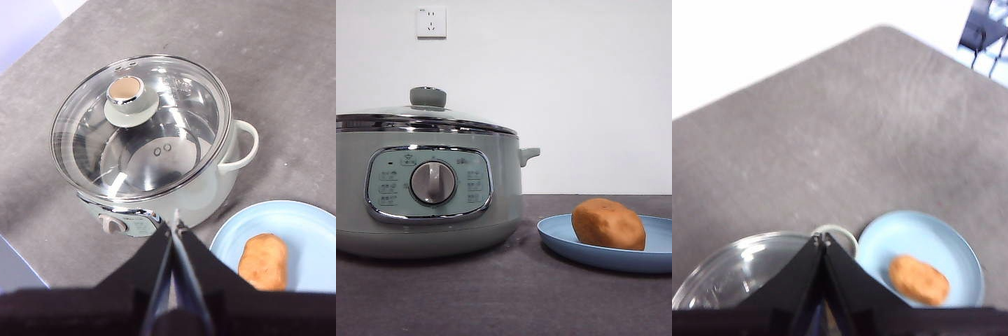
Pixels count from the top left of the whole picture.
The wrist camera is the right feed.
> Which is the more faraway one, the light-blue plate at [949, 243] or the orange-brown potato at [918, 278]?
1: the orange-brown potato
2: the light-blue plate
2
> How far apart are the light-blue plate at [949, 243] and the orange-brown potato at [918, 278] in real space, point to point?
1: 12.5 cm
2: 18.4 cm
1
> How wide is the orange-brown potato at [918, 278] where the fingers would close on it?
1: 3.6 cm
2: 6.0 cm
2
